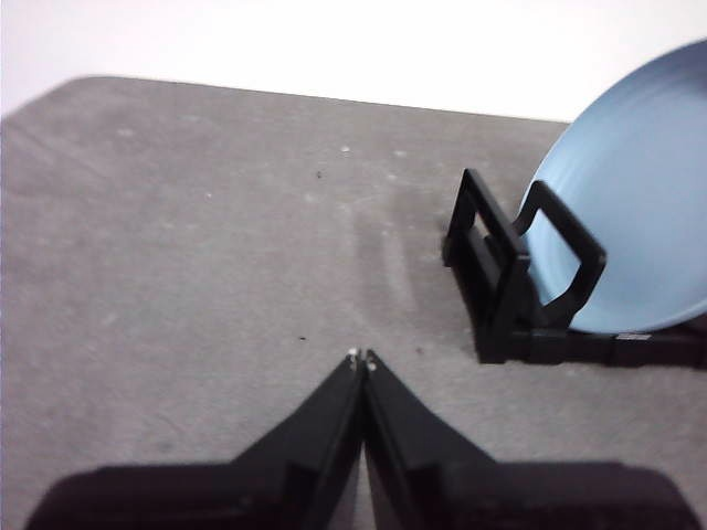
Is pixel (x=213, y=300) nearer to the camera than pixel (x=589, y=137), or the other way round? pixel (x=213, y=300)
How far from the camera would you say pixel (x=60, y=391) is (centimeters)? 25.1
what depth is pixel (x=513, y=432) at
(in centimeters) 26.6
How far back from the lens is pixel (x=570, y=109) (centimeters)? 77.0
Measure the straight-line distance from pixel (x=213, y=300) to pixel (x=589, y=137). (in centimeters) 29.9
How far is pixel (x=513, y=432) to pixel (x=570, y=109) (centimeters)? 64.6
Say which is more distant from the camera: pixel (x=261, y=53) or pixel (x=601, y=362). pixel (x=261, y=53)
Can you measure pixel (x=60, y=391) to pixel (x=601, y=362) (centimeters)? 31.1
